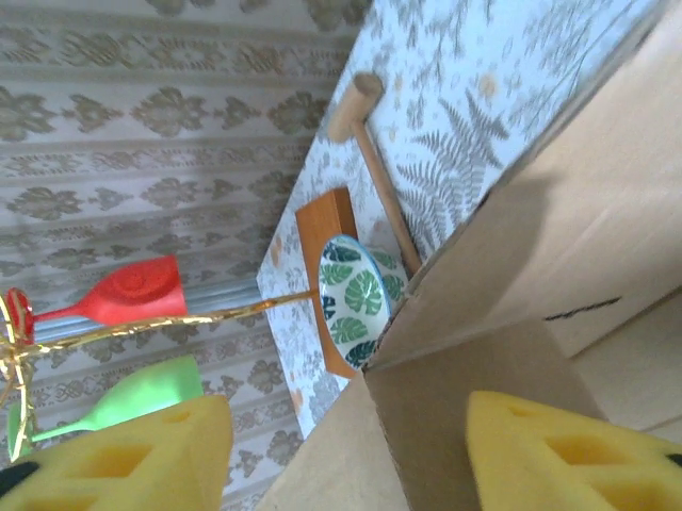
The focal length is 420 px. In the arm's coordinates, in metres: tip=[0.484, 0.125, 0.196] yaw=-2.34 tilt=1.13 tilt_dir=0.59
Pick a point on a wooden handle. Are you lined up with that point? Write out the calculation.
Wooden handle: at (379, 176)
Where the gripper would land, going straight down: right of the image
Offset right in the image ~ -0.246 m
Offset up in the image ~ 0.034 m
Image right, in the arm's axes = (cos(yaw), sin(yaw)) = (cos(-2.34), sin(-2.34)) = (-0.696, -0.718)
Image up, in the arm's axes = (-sin(yaw), cos(yaw)) = (0.718, -0.696)
Move = offset right * image right + offset up * image up = -0.246 * (-0.696, -0.718) + 0.034 * (0.718, -0.696) = (0.196, 0.153) m
New position = tip + move = (0.484, 0.125) + (0.196, 0.153) = (0.680, 0.278) m
Length of the move = sqrt(0.196**2 + 0.153**2) = 0.249 m
Lined up (within 0.02 m)? 0.249 >= 0.02, so no
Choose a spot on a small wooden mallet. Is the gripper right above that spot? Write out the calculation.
Small wooden mallet: at (363, 93)
Where the gripper would land, going straight down: right of the image
Offset right in the image ~ -0.254 m
Offset up in the image ~ 0.104 m
Image right, in the arm's axes = (cos(yaw), sin(yaw)) = (cos(-2.34), sin(-2.34)) = (-0.696, -0.718)
Image up, in the arm's axes = (-sin(yaw), cos(yaw)) = (0.718, -0.696)
Move = offset right * image right + offset up * image up = -0.254 * (-0.696, -0.718) + 0.104 * (0.718, -0.696) = (0.251, 0.110) m
New position = tip + move = (0.484, 0.125) + (0.251, 0.110) = (0.735, 0.235) m
Length of the move = sqrt(0.251**2 + 0.110**2) = 0.274 m
Lined up (within 0.02 m)? 0.274 >= 0.02, so no
